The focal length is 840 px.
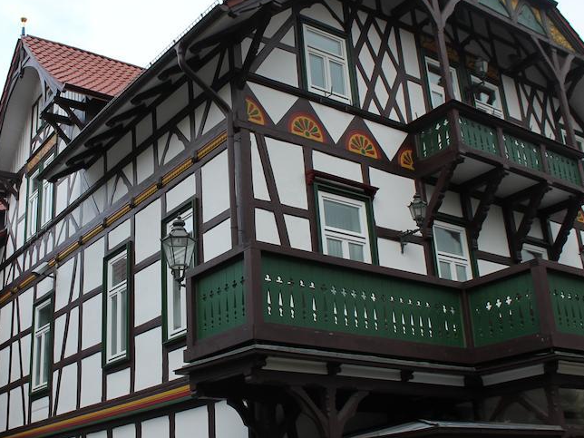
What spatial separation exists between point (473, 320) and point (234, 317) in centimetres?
356

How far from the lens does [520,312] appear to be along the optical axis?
34.9 ft

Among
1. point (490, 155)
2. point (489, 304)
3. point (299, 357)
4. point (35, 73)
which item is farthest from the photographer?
point (35, 73)

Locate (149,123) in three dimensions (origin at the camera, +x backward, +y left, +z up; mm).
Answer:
(-14201, 2447, 1634)

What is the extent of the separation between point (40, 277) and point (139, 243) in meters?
4.69

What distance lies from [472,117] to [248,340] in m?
5.89

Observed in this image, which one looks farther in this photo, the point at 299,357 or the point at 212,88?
the point at 212,88

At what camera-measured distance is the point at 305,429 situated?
10871 mm

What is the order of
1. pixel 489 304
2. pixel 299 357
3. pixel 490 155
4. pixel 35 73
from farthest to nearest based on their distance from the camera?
pixel 35 73
pixel 490 155
pixel 489 304
pixel 299 357

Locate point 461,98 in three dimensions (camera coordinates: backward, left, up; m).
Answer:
(-15.24, -3.01, 2.16)

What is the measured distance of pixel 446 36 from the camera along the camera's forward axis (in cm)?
1545

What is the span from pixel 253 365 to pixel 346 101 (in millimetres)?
5489

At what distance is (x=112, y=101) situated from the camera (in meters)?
13.3

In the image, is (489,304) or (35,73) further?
(35,73)

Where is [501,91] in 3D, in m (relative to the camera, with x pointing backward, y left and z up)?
(-16.25, -3.96, 2.43)

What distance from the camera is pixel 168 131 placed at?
44.5 feet

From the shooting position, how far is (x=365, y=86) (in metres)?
13.4

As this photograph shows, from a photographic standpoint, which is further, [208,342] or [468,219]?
[468,219]

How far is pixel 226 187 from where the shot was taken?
1158cm

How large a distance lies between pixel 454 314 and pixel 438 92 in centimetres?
513

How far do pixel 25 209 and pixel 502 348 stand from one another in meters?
13.0

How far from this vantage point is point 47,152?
61.5 feet

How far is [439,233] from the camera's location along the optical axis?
43.8 ft
